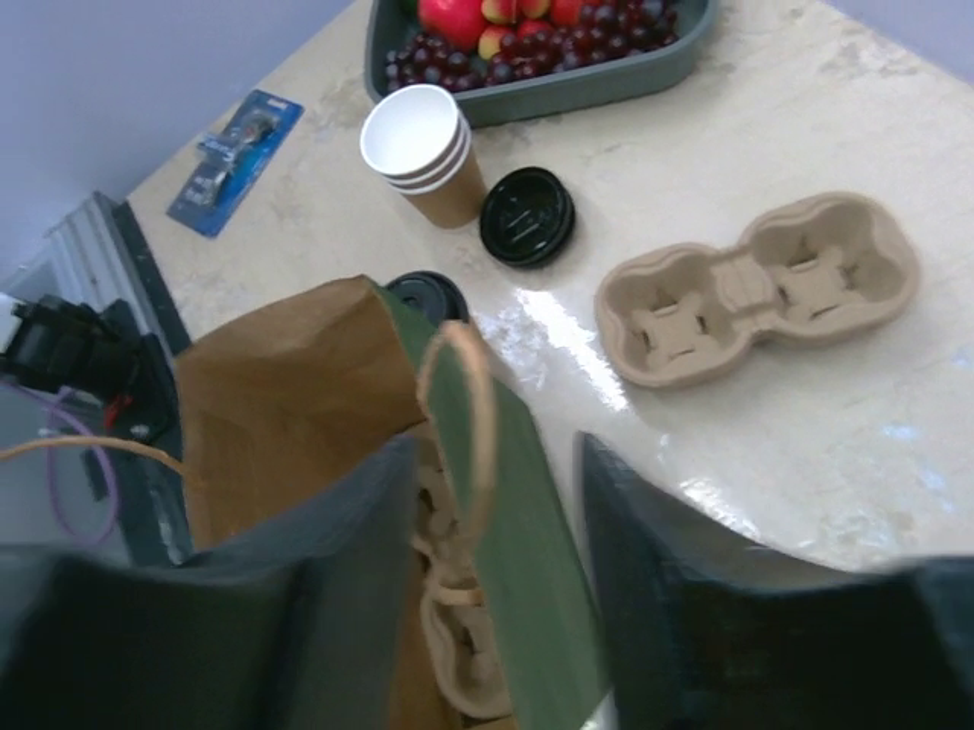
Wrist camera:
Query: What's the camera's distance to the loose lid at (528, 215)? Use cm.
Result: 54.8 cm
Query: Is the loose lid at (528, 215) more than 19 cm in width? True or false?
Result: False
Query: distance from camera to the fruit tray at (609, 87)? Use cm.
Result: 55.1 cm
